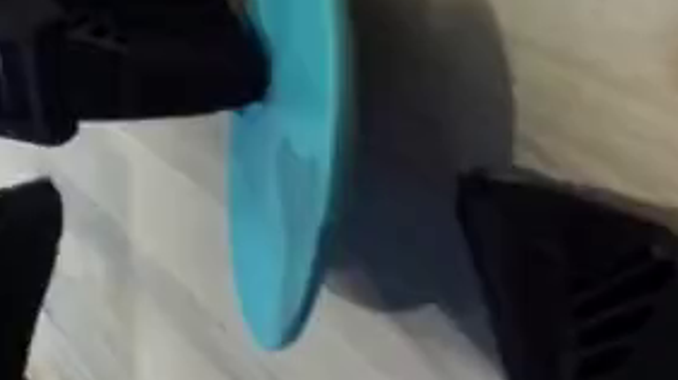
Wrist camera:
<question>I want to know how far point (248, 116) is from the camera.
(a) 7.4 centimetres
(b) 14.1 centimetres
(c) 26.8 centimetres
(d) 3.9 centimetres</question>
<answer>c</answer>
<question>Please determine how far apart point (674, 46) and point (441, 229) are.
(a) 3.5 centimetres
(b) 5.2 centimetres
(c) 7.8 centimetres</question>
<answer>c</answer>
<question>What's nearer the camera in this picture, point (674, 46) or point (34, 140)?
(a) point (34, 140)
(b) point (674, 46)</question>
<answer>b</answer>
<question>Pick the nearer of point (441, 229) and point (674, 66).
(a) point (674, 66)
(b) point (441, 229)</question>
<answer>a</answer>
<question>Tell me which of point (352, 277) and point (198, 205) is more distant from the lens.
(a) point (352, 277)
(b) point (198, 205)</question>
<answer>b</answer>
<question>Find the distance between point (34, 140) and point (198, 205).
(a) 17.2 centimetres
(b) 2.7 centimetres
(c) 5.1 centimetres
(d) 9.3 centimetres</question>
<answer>d</answer>
